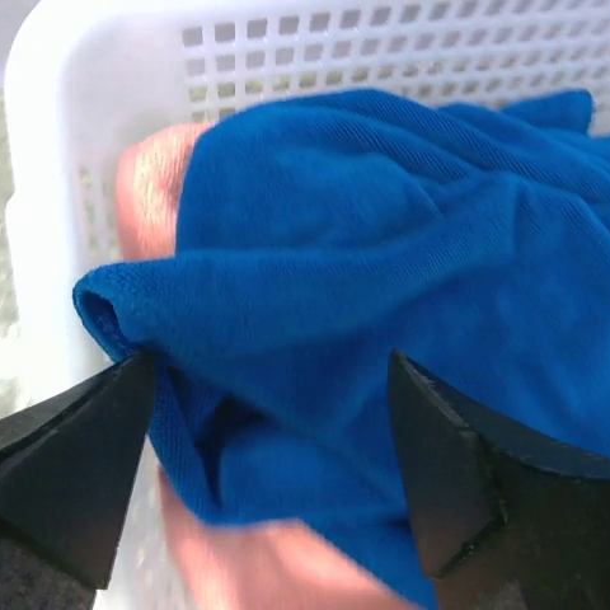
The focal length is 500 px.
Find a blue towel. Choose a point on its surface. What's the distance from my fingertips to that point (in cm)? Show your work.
Where the fingertips would meet: pixel (267, 364), depth ≈ 14.9 cm
Blue towel: pixel (502, 247), depth ≈ 16.4 cm
Forward = object depth - fingertip depth = 16.4 - 14.9 = 1.5 cm
Right of the fingertips ≈ 7.7 cm
Down from the fingertips ≈ -3.7 cm
Total distance = √(forward² + right² + down²) = √(1.5² + 7.7² + (-3.7)²) = 8.7 cm
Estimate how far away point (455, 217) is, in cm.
15.9
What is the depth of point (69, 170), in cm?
14.0
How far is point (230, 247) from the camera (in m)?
0.152
